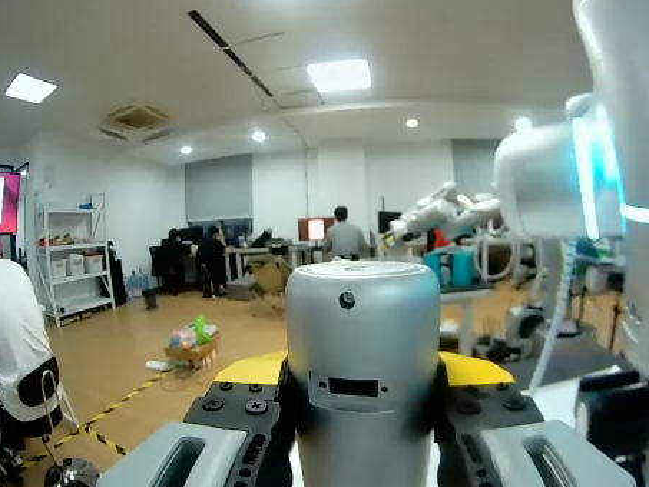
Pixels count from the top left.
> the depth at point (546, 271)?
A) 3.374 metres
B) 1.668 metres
B
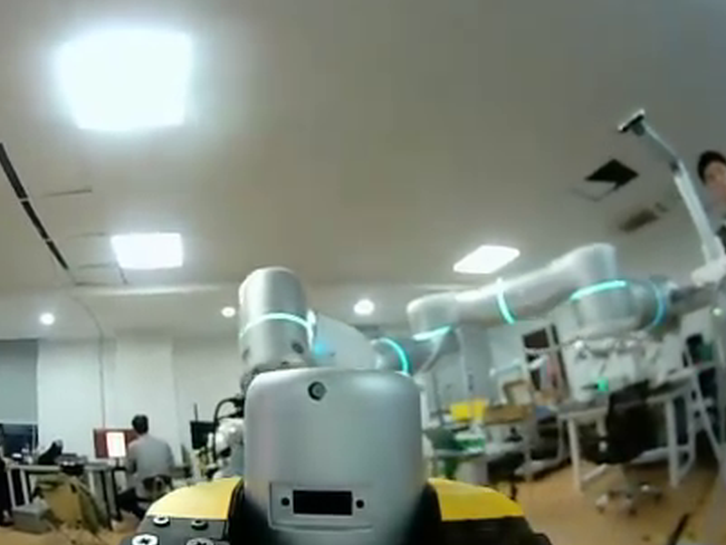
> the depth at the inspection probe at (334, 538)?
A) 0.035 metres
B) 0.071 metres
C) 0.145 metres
B
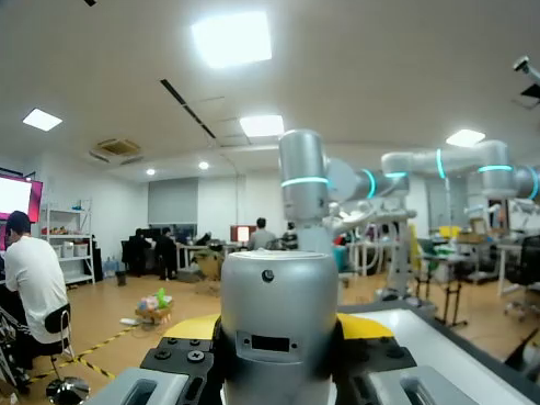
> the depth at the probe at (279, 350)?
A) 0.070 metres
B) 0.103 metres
A
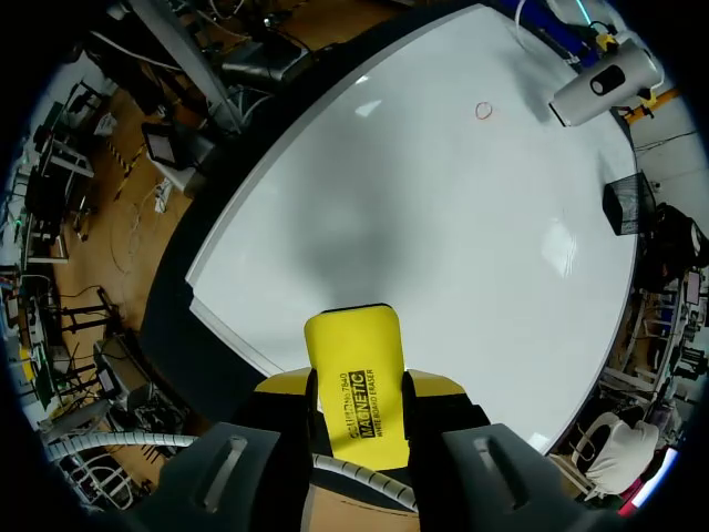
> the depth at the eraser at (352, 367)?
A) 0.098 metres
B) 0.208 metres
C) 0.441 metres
A
